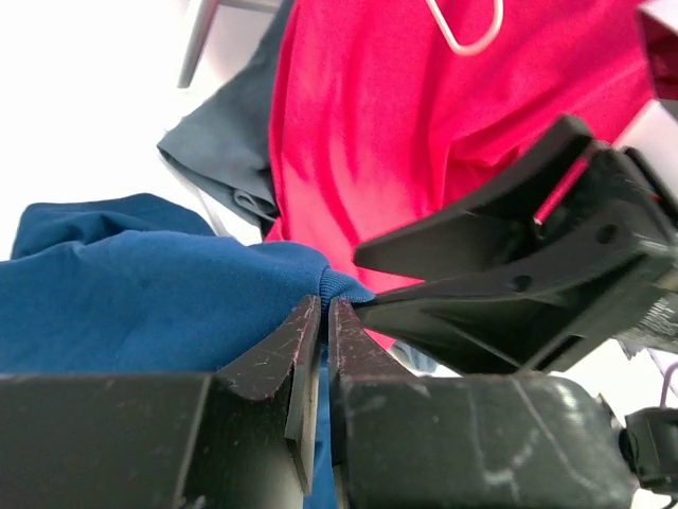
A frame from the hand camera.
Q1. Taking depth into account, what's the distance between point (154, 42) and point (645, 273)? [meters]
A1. 0.526 m.

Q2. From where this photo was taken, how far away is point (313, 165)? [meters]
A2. 0.436 m.

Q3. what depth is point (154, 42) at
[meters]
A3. 0.470 m.

